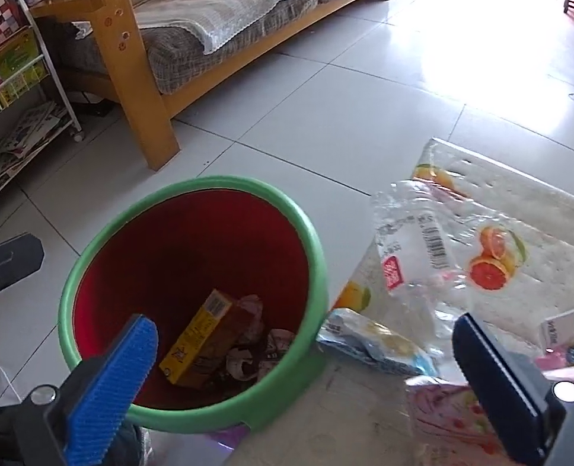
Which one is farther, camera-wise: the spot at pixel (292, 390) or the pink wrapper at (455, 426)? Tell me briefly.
The spot at pixel (292, 390).
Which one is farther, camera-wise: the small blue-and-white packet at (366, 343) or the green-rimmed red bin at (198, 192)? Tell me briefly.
The green-rimmed red bin.
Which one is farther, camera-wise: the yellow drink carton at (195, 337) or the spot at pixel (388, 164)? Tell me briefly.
The spot at pixel (388, 164).
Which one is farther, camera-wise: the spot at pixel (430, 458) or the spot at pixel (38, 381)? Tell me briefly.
The spot at pixel (38, 381).
